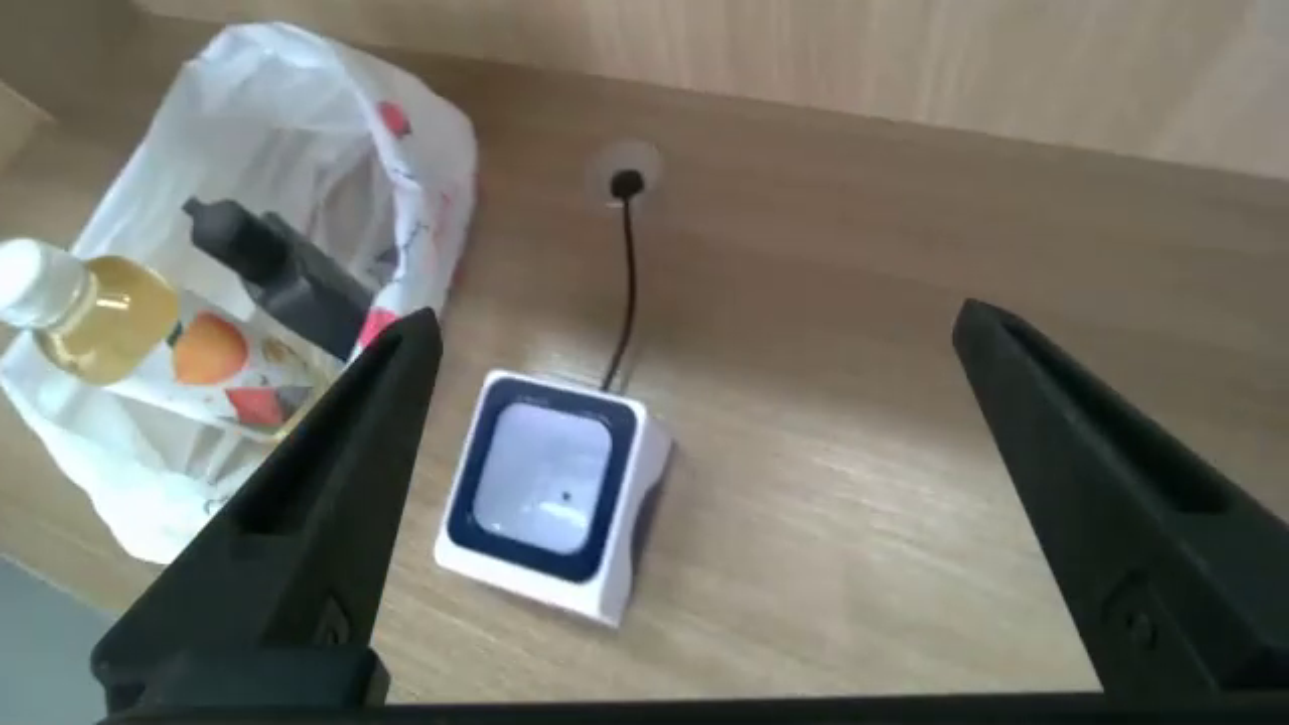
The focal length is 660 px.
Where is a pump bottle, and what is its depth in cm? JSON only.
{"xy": [282, 272], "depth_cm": 37.9}
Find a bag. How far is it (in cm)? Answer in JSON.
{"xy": [121, 484], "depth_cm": 37.5}
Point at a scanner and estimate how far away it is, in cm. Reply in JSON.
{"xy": [548, 484], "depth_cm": 33.5}
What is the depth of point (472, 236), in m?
0.483
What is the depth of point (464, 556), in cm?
32.9
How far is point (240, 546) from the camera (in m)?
0.074
